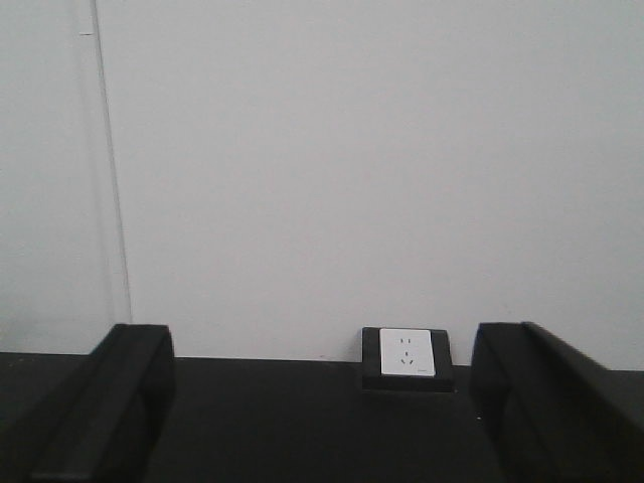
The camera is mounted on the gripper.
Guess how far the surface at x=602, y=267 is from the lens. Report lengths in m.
About 0.833 m
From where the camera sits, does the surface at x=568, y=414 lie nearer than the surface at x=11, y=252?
Yes
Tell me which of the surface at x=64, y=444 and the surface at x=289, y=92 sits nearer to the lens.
The surface at x=64, y=444
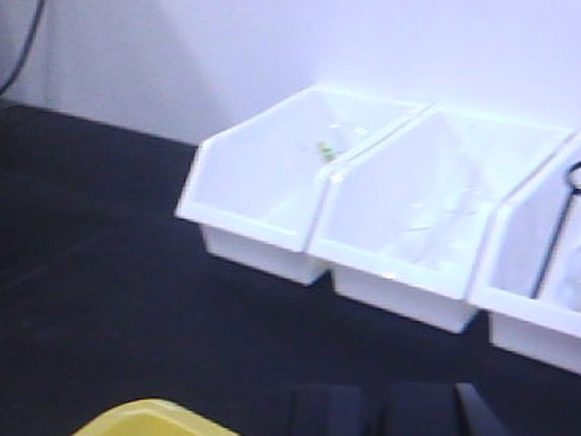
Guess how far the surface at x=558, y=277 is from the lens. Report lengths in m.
About 0.636 m
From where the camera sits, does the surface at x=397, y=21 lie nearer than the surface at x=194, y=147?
Yes
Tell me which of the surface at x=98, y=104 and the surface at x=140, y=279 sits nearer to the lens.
The surface at x=140, y=279
